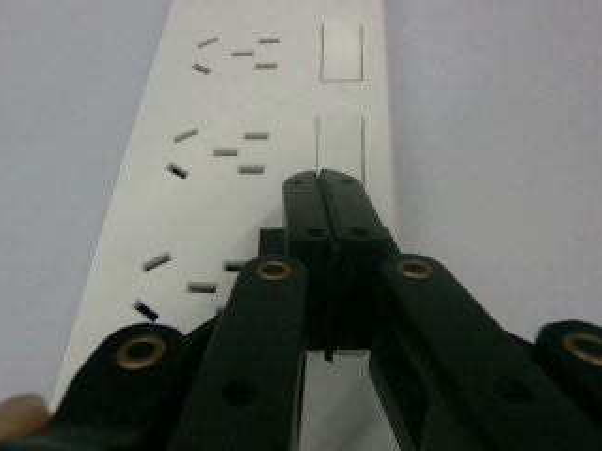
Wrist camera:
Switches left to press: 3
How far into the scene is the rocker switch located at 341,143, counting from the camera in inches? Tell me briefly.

Roughly 5.1 inches from the viewpoint.

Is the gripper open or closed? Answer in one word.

closed

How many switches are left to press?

3 switches

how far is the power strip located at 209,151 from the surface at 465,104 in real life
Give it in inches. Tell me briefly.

Somewhere around 4.0 inches.

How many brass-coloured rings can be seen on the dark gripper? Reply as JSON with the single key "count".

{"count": 4}

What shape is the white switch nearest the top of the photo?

a rectangle

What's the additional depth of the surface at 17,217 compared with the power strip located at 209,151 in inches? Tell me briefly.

It's 0.8 inches farther away.

